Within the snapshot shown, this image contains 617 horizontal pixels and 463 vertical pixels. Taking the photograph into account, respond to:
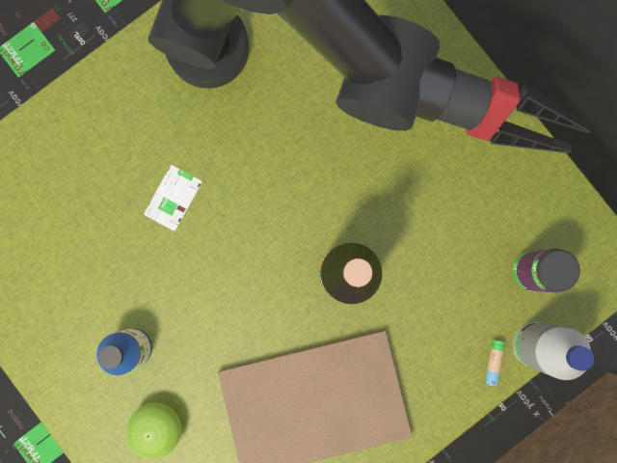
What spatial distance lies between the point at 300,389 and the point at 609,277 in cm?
49.3

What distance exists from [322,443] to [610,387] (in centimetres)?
91.1

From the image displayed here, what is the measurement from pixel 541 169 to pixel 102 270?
0.681m

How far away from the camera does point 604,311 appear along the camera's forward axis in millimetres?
1044

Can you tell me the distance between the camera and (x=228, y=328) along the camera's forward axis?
3.422 ft

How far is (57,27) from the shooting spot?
1761 mm

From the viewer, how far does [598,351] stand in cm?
170.6

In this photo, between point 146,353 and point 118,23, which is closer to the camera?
point 146,353

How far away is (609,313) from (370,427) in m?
0.397

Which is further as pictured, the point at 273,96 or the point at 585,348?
the point at 273,96

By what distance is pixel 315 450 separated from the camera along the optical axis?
1011 mm

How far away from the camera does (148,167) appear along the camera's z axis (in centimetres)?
105.9

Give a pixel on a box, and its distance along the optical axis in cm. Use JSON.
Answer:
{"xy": [315, 402], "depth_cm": 101.5}

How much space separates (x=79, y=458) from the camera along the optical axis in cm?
103.1

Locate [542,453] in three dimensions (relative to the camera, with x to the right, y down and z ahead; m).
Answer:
(0.521, 0.496, 1.554)

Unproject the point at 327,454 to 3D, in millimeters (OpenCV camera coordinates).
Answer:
(27, 324, 1011)

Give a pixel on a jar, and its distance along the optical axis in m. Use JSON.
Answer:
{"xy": [547, 270], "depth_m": 0.929}

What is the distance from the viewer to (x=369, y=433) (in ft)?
3.322

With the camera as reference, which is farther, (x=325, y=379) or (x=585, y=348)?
(x=325, y=379)
